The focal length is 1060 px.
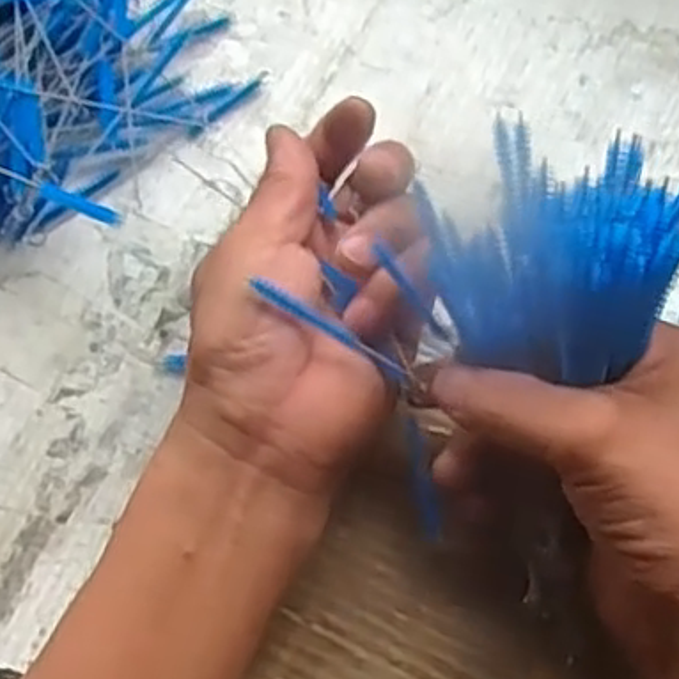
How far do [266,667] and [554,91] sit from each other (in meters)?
0.29

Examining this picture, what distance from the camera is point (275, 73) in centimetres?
50.6

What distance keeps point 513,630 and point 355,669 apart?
0.06 metres

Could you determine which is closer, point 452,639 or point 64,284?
point 452,639

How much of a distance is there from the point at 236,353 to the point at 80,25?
212 mm

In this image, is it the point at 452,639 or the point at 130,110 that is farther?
the point at 130,110

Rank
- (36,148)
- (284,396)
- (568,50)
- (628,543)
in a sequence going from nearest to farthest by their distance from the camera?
(628,543) < (284,396) < (36,148) < (568,50)

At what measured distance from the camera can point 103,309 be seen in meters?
0.46

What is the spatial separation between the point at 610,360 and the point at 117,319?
0.721 ft

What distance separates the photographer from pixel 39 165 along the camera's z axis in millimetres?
452

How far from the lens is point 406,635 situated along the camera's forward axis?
15.34 inches

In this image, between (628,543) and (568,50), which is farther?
(568,50)

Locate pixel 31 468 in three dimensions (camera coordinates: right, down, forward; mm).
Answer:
(-123, 52, 428)

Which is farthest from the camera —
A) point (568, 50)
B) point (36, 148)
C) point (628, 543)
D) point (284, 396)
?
point (568, 50)

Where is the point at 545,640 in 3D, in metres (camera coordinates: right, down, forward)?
(0.073, 0.106, 0.369)

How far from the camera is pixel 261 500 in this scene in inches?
14.00

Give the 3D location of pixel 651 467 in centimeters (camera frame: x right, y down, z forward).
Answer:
(9.2, 3.8, 30.8)

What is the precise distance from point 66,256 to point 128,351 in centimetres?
5.7

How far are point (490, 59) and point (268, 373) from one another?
0.23m

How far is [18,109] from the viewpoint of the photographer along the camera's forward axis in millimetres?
460

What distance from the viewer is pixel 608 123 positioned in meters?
0.48

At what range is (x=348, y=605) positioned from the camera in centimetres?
39.6

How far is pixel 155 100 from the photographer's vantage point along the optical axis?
0.49m
